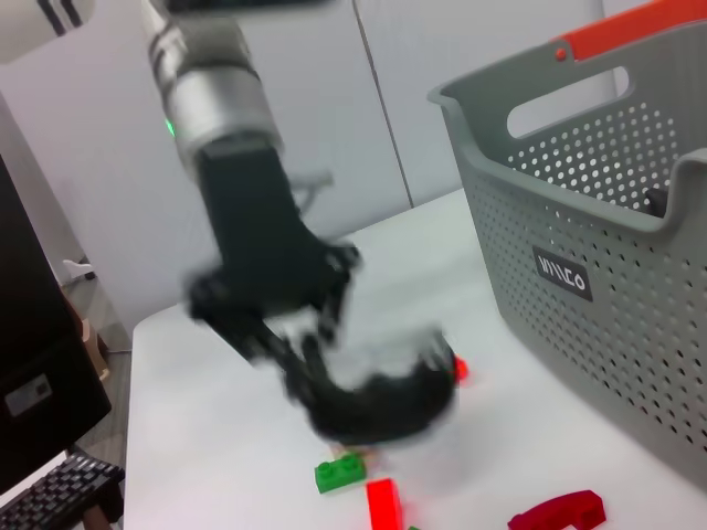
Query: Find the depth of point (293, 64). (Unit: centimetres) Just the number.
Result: 79.8
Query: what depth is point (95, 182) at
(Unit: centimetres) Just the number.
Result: 78.5
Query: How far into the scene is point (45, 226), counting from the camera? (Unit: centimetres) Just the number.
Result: 323.3
